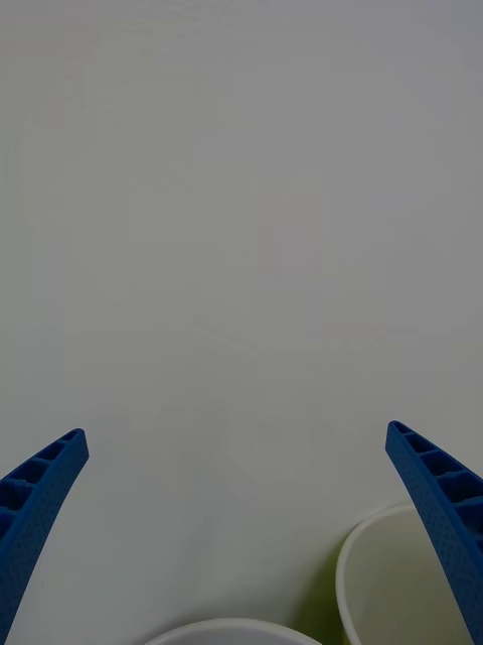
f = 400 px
Given 50 cm, is the light green bin @ (374, 564) nearer the camera than that?
Answer:
Yep
hey which is further back, the spot at (409, 595) or the spot at (257, 156)
Answer:
The spot at (409, 595)
Can you tell if the spot at (151, 250) is more than 33 cm away from the camera?
Answer:
Nope
For this photo, is the spot at (334, 350) or the spot at (35, 606) closer to the camera?
Answer:
The spot at (35, 606)
Along the viewing direction, how far away is the spot at (210, 268) in centimeters?
Answer:
Around 23.5 cm
Estimate how far from the lens the spot at (16, 386) is. Measure in centimeters.
Answer:
Around 19.2 cm
Kindly provide the distance between the spot at (151, 250) and the light green bin @ (374, 564). Measure in centimeters.
Answer:
Around 32.3 cm
Give me the direct distance from the spot at (16, 386) to the spot at (409, 595). Measure in centimeters.
Answer:
Around 37.9 cm
